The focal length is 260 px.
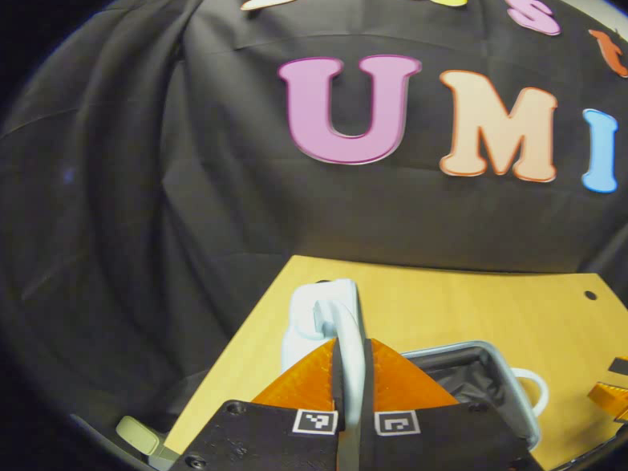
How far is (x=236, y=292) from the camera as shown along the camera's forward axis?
36.23 inches

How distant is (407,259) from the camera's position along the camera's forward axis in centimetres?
68.4

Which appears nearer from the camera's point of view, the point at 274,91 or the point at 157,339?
the point at 274,91

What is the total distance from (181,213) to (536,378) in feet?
3.321

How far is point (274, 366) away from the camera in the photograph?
1.446 feet

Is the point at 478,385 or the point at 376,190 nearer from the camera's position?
the point at 478,385

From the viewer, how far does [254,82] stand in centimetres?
53.3

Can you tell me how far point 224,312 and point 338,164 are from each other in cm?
77.8

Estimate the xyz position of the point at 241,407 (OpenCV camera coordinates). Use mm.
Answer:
(-28, 65, 66)

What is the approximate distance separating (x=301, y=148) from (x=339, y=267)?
1.289 feet

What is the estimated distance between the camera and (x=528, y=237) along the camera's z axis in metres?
0.531

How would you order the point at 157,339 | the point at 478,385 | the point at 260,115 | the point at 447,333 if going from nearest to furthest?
the point at 478,385
the point at 447,333
the point at 260,115
the point at 157,339

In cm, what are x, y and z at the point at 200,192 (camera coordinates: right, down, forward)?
(-35.3, -14.5, 73.0)

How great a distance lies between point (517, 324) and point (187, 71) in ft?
3.869

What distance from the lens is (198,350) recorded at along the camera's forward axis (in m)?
0.870

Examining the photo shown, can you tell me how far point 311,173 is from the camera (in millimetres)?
626

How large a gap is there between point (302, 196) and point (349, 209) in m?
0.128

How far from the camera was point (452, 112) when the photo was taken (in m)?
0.446

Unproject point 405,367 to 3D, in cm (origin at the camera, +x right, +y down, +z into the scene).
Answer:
(3.9, 7.0, 9.8)

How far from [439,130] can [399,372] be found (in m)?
0.564

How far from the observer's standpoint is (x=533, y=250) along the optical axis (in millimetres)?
543

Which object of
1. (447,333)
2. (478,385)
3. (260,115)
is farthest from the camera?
(260,115)
